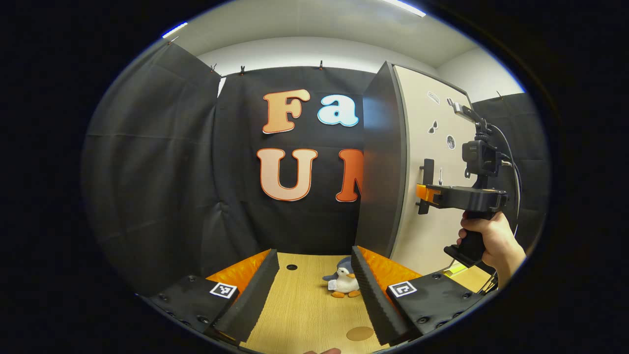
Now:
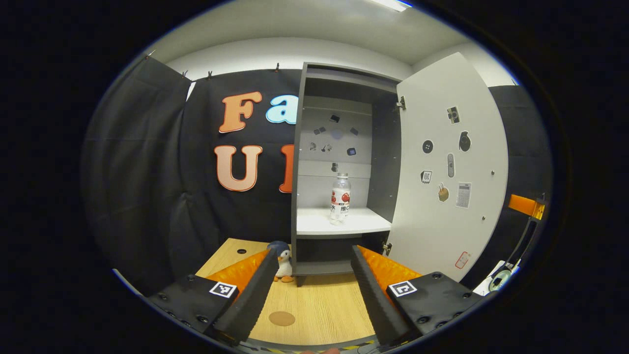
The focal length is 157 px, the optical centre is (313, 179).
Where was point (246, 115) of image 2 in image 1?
[295, 114]
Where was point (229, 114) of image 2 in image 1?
[274, 113]
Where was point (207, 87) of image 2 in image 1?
[242, 82]
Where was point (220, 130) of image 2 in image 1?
[264, 130]
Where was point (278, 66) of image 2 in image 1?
[321, 63]
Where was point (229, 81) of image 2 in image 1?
[268, 77]
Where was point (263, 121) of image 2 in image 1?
[315, 122]
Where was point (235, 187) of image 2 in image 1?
[284, 196]
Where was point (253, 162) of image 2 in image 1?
[306, 168]
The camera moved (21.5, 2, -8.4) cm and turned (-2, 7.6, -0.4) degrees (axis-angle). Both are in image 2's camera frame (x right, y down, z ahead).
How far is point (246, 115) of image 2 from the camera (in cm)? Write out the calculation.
Same point in image 1: (295, 114)
Lens distortion: too large to triangulate
Depth ≈ 84.6 cm
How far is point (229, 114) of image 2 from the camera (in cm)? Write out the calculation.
Same point in image 1: (274, 113)
Lens distortion: too large to triangulate
Depth ≈ 83.0 cm
